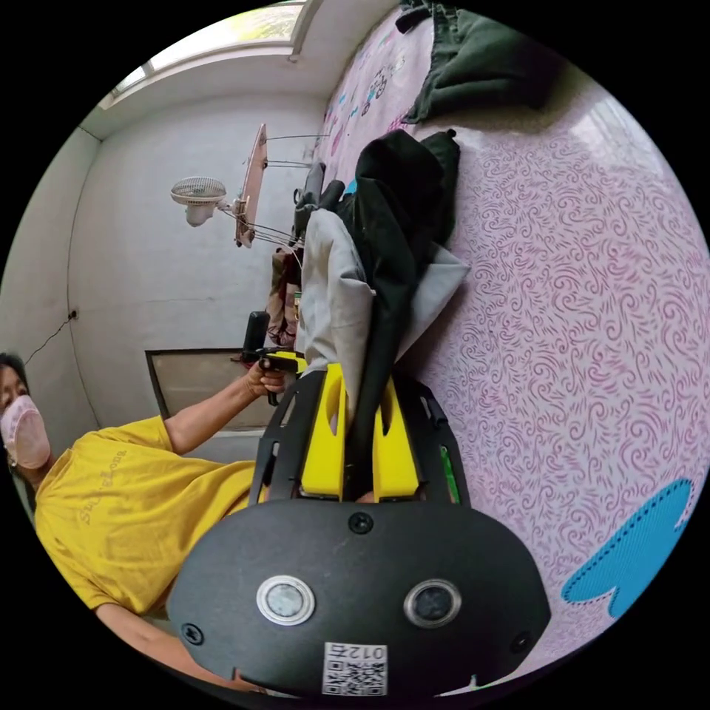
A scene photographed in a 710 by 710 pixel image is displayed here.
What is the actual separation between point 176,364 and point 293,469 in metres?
1.813

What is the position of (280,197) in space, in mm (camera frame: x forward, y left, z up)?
(1084, 511, 1125)

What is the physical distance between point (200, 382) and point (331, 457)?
179.7 centimetres

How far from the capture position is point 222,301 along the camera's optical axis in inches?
49.58

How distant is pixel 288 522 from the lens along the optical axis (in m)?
0.043

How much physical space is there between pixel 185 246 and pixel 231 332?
0.723 meters

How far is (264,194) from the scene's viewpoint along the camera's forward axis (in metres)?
1.035

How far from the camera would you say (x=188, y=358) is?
128.4 cm

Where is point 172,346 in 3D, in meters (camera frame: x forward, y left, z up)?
(1.193, 1.382, 0.125)

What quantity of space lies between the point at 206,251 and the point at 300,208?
0.961 meters

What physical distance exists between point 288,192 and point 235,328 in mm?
1046

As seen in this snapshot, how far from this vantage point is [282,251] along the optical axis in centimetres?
88.2

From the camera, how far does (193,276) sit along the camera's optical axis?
43.38 inches

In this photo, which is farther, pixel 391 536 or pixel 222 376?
pixel 222 376

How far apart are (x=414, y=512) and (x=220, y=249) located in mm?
1640

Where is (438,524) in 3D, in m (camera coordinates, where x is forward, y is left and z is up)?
(0.042, -0.022, -0.043)

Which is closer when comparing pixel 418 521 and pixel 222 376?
pixel 418 521

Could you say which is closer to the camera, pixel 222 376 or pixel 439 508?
pixel 439 508

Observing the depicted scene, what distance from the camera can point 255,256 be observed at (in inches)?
48.03

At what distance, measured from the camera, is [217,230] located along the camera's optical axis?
1.041 metres

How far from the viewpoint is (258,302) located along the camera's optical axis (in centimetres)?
136.2
